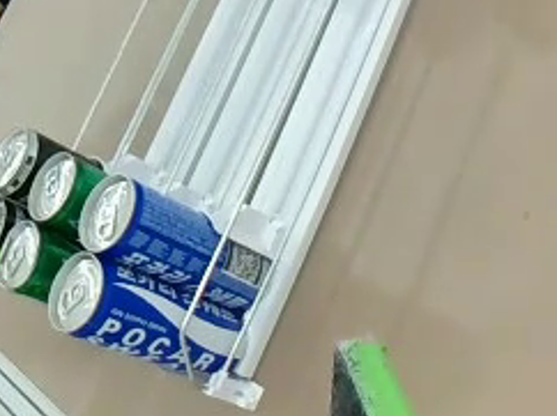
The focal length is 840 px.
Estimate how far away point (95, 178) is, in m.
0.580
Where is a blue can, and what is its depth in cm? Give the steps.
Location: (136, 228)
Opposite edges: (156, 279), (190, 208)
Size in the image = √((190 - 156)² + (279 - 208)²) = 79 px
Real size ≈ 5.0 cm
Distance from the camera = focal length · real size / size in the image = 840 · 5.0 / 79 = 53.2 cm
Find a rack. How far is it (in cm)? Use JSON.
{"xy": [247, 116], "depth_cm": 67.4}
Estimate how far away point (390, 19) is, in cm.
59.4
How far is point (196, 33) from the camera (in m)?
0.787
